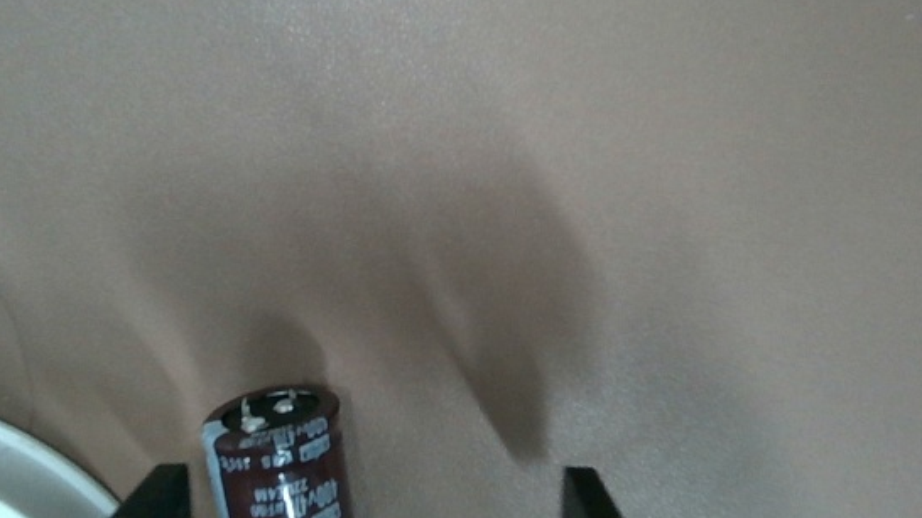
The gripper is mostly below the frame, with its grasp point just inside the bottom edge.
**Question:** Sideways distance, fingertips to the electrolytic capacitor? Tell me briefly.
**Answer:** Maybe 17 mm left.

